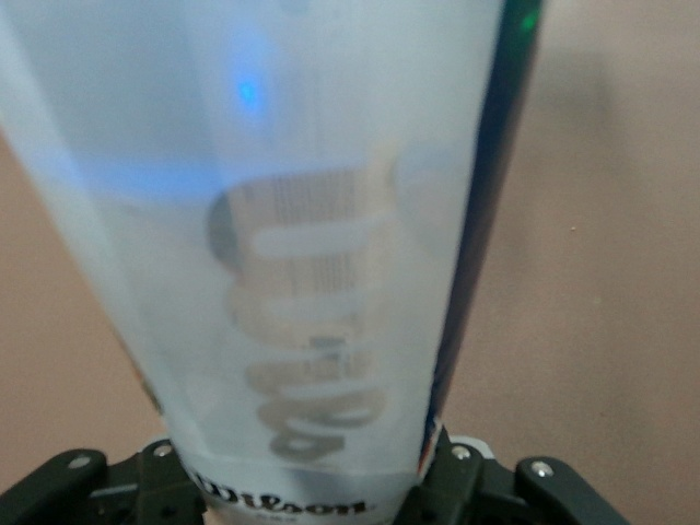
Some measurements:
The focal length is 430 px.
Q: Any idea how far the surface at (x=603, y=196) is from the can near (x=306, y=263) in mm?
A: 270 millimeters
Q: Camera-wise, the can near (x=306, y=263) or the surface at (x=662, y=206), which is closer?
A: the can near (x=306, y=263)
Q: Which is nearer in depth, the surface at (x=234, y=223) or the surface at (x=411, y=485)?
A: the surface at (x=234, y=223)
